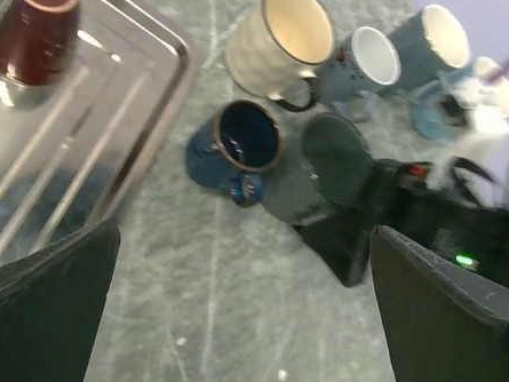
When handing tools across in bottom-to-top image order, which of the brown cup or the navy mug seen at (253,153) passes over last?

the brown cup

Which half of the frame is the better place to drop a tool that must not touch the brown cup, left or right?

right

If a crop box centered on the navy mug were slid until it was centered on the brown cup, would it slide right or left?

left

